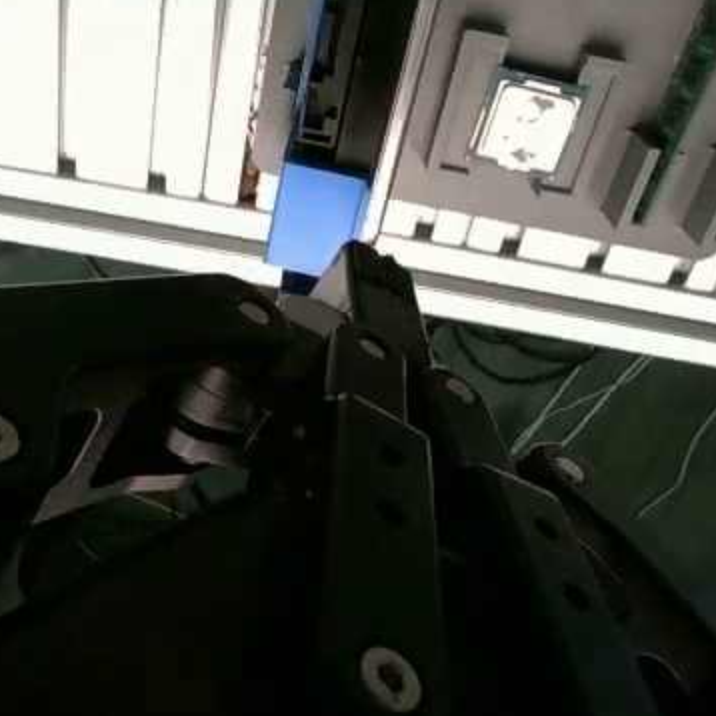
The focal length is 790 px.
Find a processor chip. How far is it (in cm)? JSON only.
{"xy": [531, 115], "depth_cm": 30.5}
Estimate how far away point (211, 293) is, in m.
0.115
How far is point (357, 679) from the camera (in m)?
0.064
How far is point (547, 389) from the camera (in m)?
1.429
